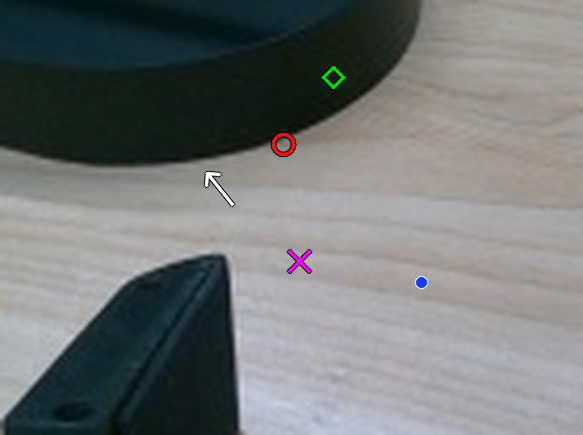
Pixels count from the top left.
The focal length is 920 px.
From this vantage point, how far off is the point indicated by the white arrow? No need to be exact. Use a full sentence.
In camera coordinates, the point indicated by the white arrow has a depth of 24 cm.
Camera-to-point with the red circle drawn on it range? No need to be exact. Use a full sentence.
Along the camera's viewing axis, the point with the red circle drawn on it is 24 cm out.
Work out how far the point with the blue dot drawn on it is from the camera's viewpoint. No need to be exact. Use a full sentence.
The point with the blue dot drawn on it is at a depth of 20 cm.
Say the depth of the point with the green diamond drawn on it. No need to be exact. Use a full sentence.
In this image, the depth of the point with the green diamond drawn on it is roughly 24 cm.
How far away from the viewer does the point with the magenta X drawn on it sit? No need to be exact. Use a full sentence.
Measured from the camera, the point with the magenta X drawn on it is 21 cm away.
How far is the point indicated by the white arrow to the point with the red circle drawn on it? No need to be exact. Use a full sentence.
The Euclidean distance from the point indicated by the white arrow to the point with the red circle drawn on it measures 2 cm.
